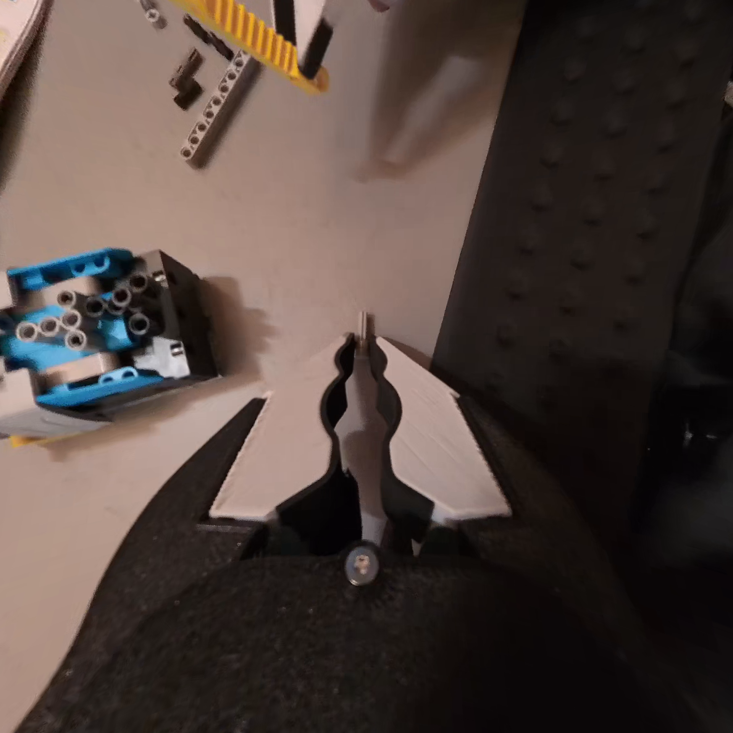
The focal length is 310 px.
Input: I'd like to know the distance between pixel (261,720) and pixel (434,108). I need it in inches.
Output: That's roughly 9.0 in.
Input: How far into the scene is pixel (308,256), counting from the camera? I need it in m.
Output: It's about 0.162 m away.
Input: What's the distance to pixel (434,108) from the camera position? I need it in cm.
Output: Depth: 16.6 cm.
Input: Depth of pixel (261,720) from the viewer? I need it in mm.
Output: Around 37 mm.
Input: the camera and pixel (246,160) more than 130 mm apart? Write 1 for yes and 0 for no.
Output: 1
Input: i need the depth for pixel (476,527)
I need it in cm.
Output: Pixel (476,527) sits about 6.2 cm away.
